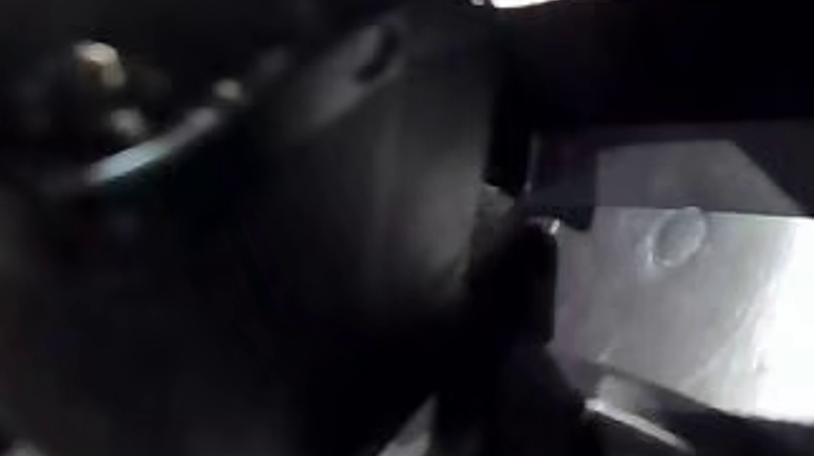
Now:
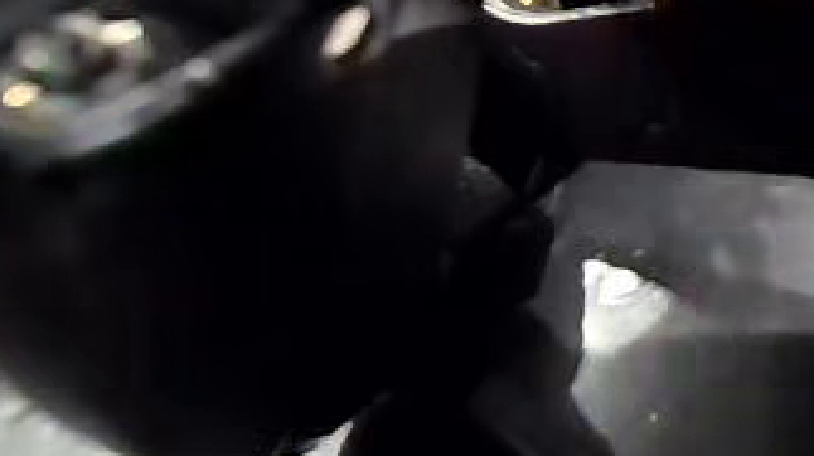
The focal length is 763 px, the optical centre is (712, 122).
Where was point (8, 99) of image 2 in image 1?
moved
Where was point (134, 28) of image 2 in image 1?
moved
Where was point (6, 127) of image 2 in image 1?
moved
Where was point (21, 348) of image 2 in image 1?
on the gripper
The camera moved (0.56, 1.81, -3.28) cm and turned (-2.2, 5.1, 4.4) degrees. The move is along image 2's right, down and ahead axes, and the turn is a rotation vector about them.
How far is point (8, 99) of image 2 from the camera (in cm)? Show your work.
Same point in image 1: it moved, so can't triangulate
Depth by eye ≈ 6.4 cm
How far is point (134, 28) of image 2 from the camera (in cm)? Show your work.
Same point in image 1: it moved, so can't triangulate
Depth by eye ≈ 6.5 cm
